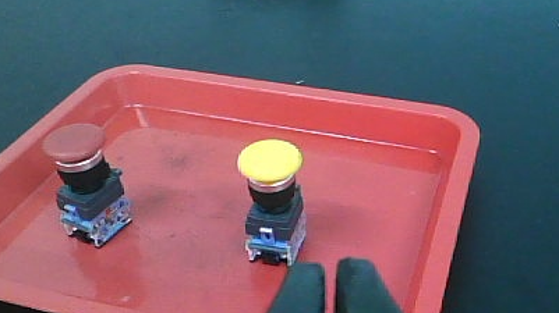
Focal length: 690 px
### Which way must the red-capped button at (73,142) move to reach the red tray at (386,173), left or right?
Right

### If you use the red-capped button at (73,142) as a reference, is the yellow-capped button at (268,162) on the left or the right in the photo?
Right

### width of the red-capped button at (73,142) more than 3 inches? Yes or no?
No

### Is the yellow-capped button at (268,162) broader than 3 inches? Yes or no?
No

